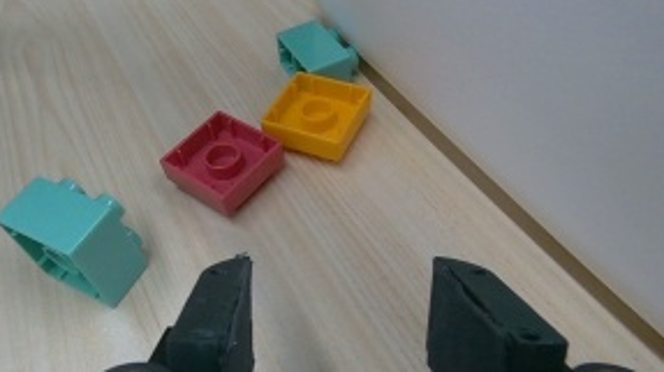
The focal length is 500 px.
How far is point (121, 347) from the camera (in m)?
0.15
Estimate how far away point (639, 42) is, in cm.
9.9
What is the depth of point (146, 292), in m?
0.17
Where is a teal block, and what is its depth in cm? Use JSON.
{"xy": [65, 225], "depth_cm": 14.2}
